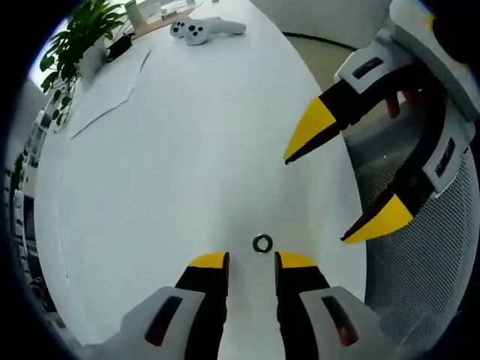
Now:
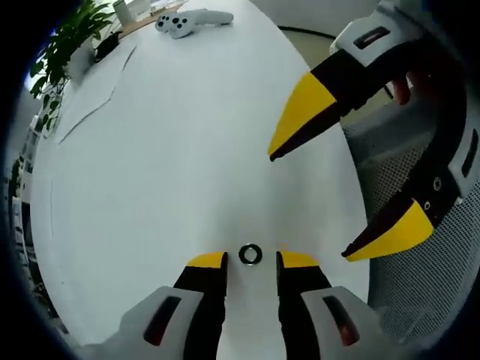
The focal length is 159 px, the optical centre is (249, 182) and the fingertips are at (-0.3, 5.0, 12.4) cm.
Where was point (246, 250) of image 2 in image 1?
[258, 240]
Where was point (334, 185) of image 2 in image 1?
[334, 187]
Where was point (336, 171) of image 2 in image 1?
[336, 174]
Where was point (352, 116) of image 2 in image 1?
[351, 129]
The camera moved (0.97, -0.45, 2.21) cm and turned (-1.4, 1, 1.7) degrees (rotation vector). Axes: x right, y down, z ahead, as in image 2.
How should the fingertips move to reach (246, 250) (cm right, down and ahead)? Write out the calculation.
In image 1: (258, 240)
Lens distortion: small
With the camera's turn undone = (258, 240) rotated by (1.4, -1, -1.7) degrees = (257, 235)
Parallax in y = 235 − 250 = -15 px
Pixels from centre = 235 − 182 = 53 px
Depth = (focal length × move down − pixels from centre × move ahead) / parallax = (159 × (-0.45) − 53 × 2.21) / (-15) = (-71.55 − 117.13) / (-15) = -188.68 / (-15) = 12.6 cm
Right of the camera ≈ -0.3 cm
Down from the camera ≈ 5.6 cm
Offset = (right, down, depth) − fingertips = (-0.3, 5.6, 12.6) − (-0.3, 5.0, 12.4) = (0.0, 0.6, 0.2) cm
Would the fingertips close on that exact spot? yes
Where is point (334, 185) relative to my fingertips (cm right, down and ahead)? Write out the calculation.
In image 1: (334, 187)
Lens distortion: small
With the camera's turn undone = (334, 187) rotated by (1.4, -1, -1.7) degrees = (330, 181)
Parallax in x = 330 − 334 = -4 px, too small to triangulate
Estimated depth ≈ 13.9 cm
Right of the camera ≈ 8.2 cm
Down from the camera ≈ 0.3 cm
Offset = (right, down, depth) − fingertips = (8.2, 0.3, 13.9) − (-0.3, 5.0, 12.4) = (8.5, -4.7, 1.5) cm
Would the fingertips close on that exact spot? no
